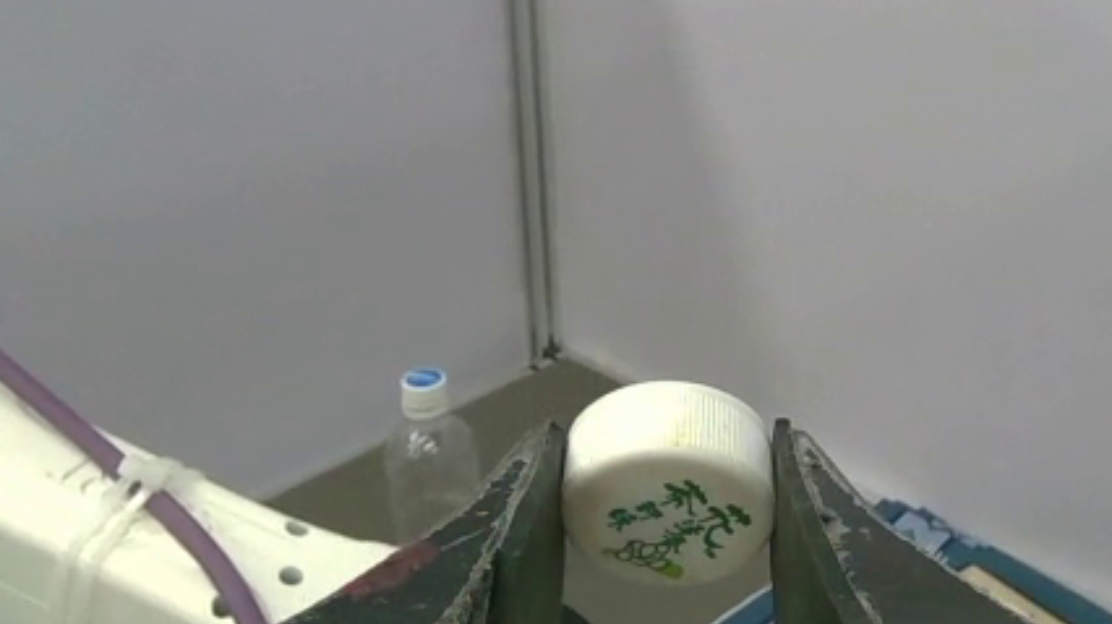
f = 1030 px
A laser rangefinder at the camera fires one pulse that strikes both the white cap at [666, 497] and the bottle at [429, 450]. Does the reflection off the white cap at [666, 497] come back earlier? yes
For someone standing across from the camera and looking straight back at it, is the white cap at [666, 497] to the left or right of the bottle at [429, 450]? left
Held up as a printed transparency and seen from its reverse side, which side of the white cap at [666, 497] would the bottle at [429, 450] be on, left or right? right
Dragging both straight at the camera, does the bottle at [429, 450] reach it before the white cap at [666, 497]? no
